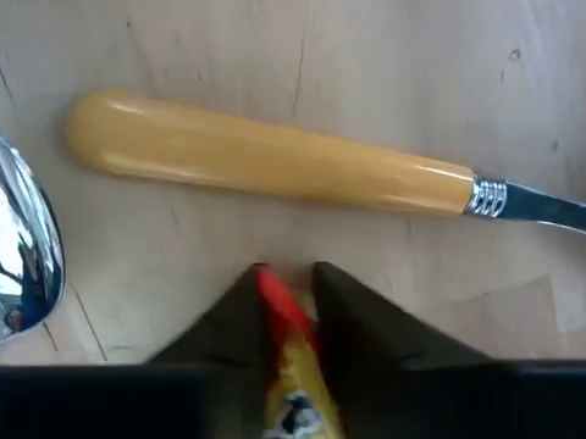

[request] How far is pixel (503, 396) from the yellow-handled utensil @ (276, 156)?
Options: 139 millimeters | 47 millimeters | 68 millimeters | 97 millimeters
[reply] 68 millimeters
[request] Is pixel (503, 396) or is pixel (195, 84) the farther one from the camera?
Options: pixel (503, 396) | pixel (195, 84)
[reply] pixel (195, 84)
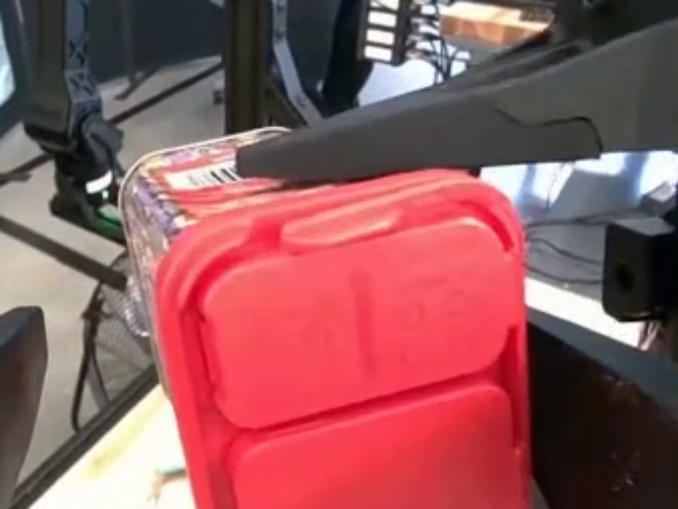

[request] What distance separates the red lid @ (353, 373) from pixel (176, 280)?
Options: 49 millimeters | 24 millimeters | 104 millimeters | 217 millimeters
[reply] 24 millimeters
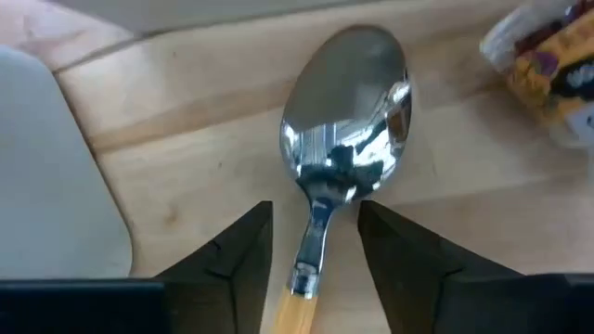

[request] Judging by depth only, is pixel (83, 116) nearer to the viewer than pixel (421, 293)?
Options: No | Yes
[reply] No
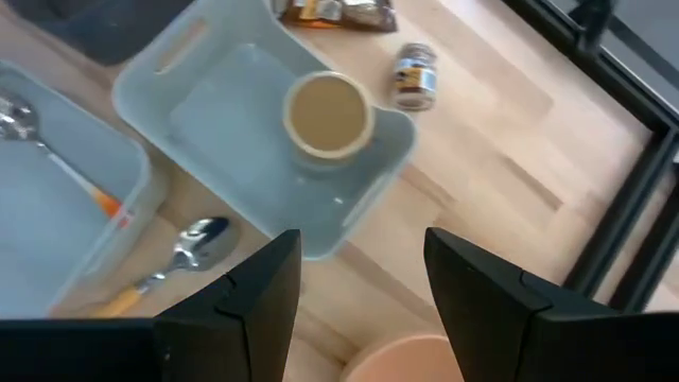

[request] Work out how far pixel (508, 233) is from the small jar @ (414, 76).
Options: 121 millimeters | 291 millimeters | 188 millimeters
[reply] 188 millimeters
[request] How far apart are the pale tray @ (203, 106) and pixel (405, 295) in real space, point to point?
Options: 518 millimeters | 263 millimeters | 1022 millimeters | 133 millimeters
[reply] 263 millimeters
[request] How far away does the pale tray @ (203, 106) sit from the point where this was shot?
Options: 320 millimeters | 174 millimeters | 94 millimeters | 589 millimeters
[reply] 320 millimeters
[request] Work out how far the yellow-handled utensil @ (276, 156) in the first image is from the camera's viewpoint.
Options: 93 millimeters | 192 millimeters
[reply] 93 millimeters
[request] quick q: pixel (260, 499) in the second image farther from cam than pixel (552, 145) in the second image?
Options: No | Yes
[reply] No
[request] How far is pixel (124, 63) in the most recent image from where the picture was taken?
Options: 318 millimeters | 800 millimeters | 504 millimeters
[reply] 318 millimeters
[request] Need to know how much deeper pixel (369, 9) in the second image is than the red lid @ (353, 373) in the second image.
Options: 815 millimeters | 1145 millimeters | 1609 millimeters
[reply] 1609 millimeters
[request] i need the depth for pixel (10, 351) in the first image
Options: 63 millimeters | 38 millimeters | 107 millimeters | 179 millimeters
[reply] 107 millimeters
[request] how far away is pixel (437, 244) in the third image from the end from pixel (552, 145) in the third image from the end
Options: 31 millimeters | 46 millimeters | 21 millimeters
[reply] 31 millimeters
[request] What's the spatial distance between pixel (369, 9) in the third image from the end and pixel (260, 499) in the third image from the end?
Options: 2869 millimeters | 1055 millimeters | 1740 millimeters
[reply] 1740 millimeters
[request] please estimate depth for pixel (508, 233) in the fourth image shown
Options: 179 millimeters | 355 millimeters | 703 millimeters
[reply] 355 millimeters
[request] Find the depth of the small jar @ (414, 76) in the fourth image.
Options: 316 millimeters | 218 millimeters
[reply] 316 millimeters
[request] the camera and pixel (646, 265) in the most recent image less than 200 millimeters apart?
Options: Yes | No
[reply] No
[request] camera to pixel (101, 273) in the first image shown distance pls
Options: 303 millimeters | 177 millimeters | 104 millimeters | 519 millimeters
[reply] 104 millimeters
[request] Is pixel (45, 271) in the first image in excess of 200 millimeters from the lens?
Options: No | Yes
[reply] No
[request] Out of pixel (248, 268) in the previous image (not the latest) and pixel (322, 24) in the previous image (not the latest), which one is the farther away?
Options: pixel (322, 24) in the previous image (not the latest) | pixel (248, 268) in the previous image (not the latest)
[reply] pixel (322, 24) in the previous image (not the latest)
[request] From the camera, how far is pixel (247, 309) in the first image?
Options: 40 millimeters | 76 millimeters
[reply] 76 millimeters
